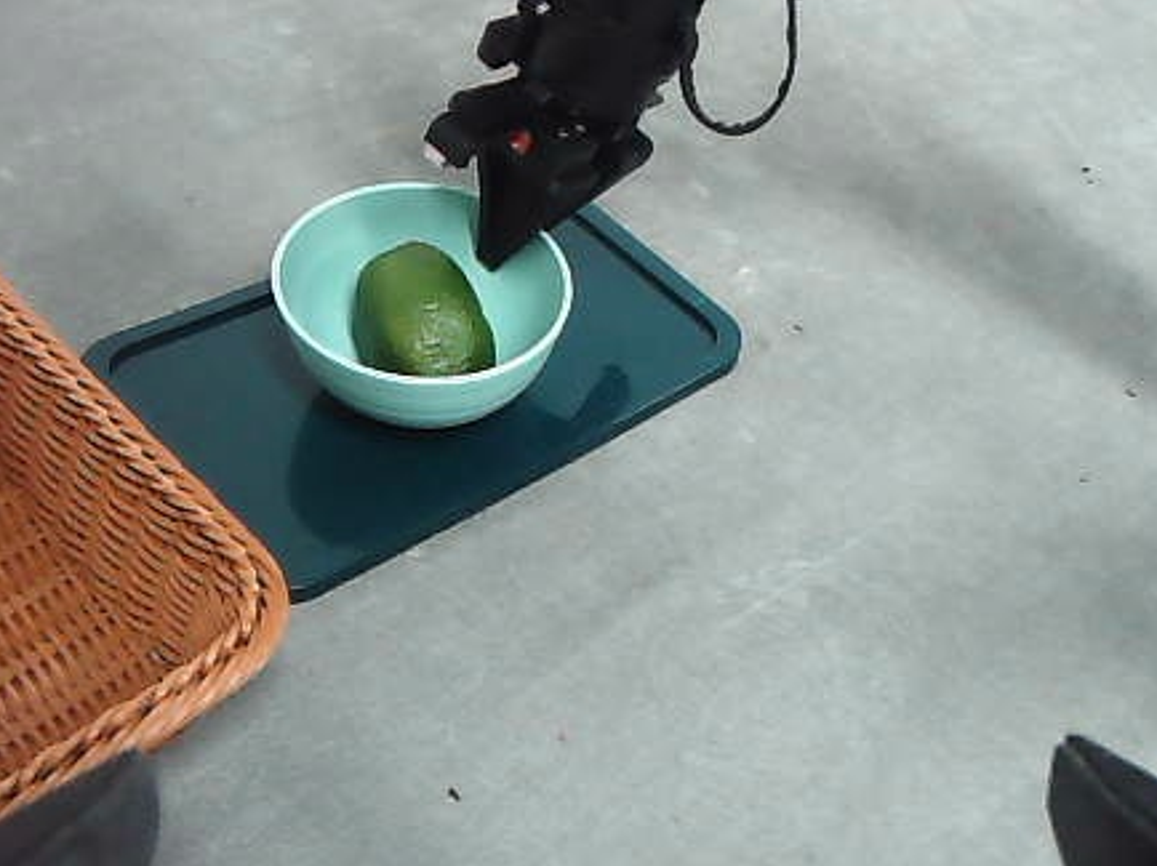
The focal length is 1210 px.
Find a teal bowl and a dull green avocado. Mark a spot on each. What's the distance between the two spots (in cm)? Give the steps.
Teal bowl: pixel (329, 358), depth ≈ 47.3 cm
Dull green avocado: pixel (422, 310), depth ≈ 50.2 cm
Gap across the image ≈ 3.9 cm
Depth gap = 50.2 - 47.3 = 2.9 cm
Total distance = sqrt(gap across the image^2 + depth gap^2) = sqrt(3.9^2 + 2.9^2) = 4.9 cm
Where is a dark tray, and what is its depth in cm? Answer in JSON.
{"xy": [403, 472], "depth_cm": 50.4}
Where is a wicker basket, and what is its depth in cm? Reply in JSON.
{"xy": [30, 619], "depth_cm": 42.7}
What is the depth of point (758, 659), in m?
0.466
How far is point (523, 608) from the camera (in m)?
0.469
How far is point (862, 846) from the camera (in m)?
0.420
